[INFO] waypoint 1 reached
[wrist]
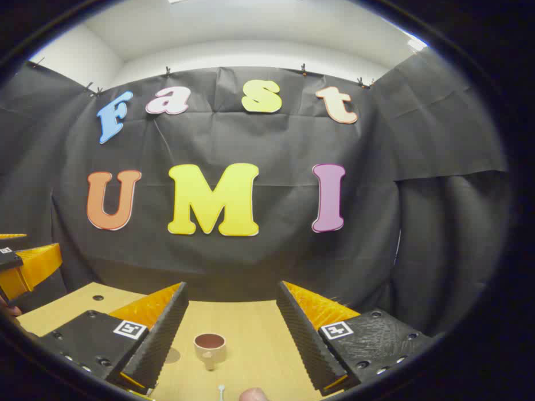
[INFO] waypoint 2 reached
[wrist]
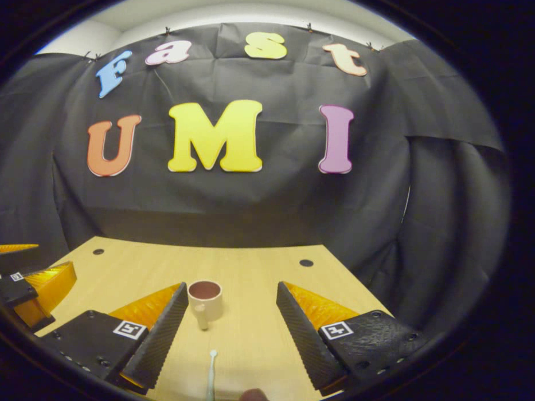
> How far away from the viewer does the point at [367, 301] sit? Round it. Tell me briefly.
The depth of the point at [367, 301] is 16 inches.
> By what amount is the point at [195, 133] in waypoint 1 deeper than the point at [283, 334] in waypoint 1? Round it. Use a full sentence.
Depth-wise, the point at [195, 133] in waypoint 1 exceeds the point at [283, 334] in waypoint 1 by 10 inches.
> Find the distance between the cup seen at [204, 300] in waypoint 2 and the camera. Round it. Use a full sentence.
The cup seen at [204, 300] in waypoint 2 sits 12 inches from the camera.
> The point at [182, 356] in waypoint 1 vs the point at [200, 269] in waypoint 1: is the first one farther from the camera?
No.
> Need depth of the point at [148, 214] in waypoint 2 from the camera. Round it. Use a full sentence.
The range from the camera to the point at [148, 214] in waypoint 2 is 25 inches.
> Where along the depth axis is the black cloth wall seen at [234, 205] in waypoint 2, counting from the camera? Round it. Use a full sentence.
The distance between the lens and the black cloth wall seen at [234, 205] in waypoint 2 is 26 inches.
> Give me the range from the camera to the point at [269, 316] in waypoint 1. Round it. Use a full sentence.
The point at [269, 316] in waypoint 1 has a depth from the camera of 22 inches.
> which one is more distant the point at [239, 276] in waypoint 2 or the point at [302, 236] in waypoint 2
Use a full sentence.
Between the point at [239, 276] in waypoint 2 and the point at [302, 236] in waypoint 2, the one lying at greater depth is the point at [302, 236] in waypoint 2.
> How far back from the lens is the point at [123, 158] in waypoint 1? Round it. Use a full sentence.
From the lens, the point at [123, 158] in waypoint 1 is about 26 inches away.
